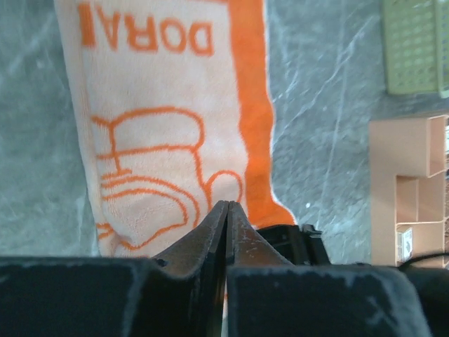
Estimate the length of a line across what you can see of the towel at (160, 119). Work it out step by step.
Physical size: about 18.3 cm
Edge pixels: (77, 131), (271, 104)
Size in the image = sqrt((271 - 77)^2 + (131 - 104)^2) = 196 px
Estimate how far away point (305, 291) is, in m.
0.032
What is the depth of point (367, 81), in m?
0.465
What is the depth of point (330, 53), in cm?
40.4
